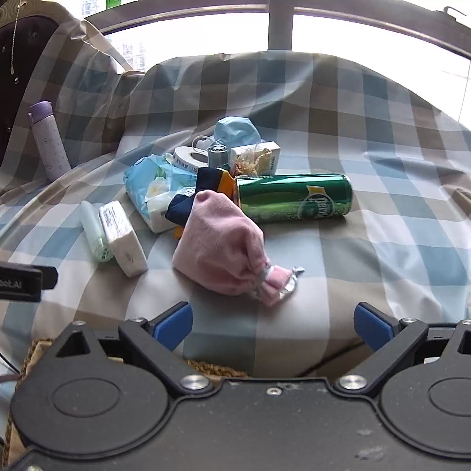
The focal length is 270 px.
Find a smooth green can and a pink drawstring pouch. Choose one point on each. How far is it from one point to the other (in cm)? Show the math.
Smooth green can: pixel (271, 198), depth ~ 30.2 cm
Pink drawstring pouch: pixel (219, 252), depth ~ 21.3 cm
Difference in the image plane ~ 6.9 cm
Depth difference = 30.2 - 21.3 = 8.9 cm
Distance = sqrt(difference in the image plane**2 + depth difference**2) = sqrt(6.9**2 + 8.9**2) = 11.3 cm
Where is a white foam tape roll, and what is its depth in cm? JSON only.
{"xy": [187, 157], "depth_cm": 37.6}
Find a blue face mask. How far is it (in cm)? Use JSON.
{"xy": [233, 131], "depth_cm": 39.5}
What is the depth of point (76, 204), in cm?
35.9
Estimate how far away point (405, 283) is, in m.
0.25
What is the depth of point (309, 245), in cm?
29.6
